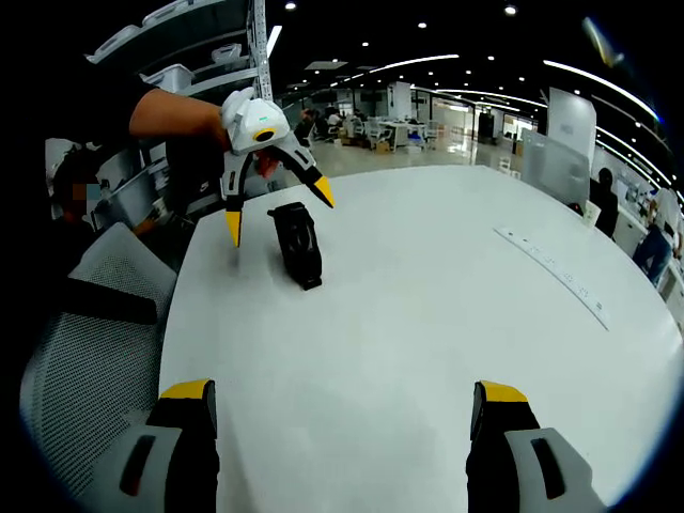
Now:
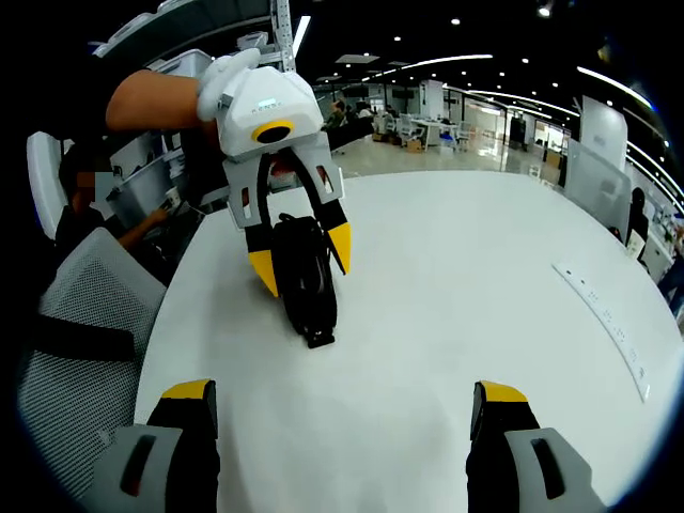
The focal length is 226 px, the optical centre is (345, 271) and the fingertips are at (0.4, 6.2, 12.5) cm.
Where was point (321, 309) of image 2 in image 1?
[311, 264]
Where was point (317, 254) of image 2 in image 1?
[307, 221]
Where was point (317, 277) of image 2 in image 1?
[307, 237]
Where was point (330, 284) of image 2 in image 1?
[316, 245]
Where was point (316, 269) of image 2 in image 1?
[306, 231]
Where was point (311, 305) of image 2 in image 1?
[303, 260]
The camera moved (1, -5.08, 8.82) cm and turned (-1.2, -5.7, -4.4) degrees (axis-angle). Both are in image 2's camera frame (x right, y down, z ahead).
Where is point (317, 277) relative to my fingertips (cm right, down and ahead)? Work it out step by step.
Match in image 1: (307, 237)
Lens distortion: small
With the camera's turn undone = (307, 237) rotated by (1.2, 5.7, 4.4) degrees = (333, 231)
Parallax in y = 231 - 277 = -46 px
Pixels from centre = 231 - 271 = -40 px
Depth = (focal length * move down - pixels from centre * move ahead) / parallax = (226 * (-5.08) - (-40) * 8.82) / (-46) = (-1148.08 - (-352.8)) / (-46) = -795.28 / (-46) = 17.3 cm
Right of the camera = (x - centre x) * depth / focal length = (317 - 345) * 17.3 / 226 = -2.1 cm
Down from the camera = (y - centre y) * depth / focal length = (277 - 271) * 17.3 / 226 = 0.5 cm
Offset = (right, down, depth) - fingertips = (-2.1, 0.5, 17.3) - (0.4, 6.2, 12.5) = (-2.5, -5.7, 4.8) cm
If I closed now, would that point be between the fingertips? no
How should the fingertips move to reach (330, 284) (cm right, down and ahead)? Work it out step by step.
Match in image 1: (316, 245)
Lens distortion: small
With the camera's turn undone = (316, 245) rotated by (1.2, 5.7, 4.4) degrees = (341, 239)
Parallax in y = 239 - 284 = -45 px
Pixels from centre = 239 - 271 = -32 px
Depth = (focal length * move down - pixels from centre * move ahead) / parallax = (226 * (-5.08) - (-32) * 8.82) / (-45) = (-1148.08 - (-282.24)) / (-45) = -865.84 / (-45) = 19.2 cm
Right of the camera = (x - centre x) * depth / focal length = (330 - 345) * 19.2 / 226 = -1.3 cm
Down from the camera = (y - centre y) * depth / focal length = (284 - 271) * 19.2 / 226 = 1.1 cm
Offset = (right, down, depth) - fingertips = (-1.3, 1.1, 19.2) - (0.4, 6.2, 12.5) = (-1.7, -5.1, 6.7) cm
If I closed now, would that point be between the fingertips? no
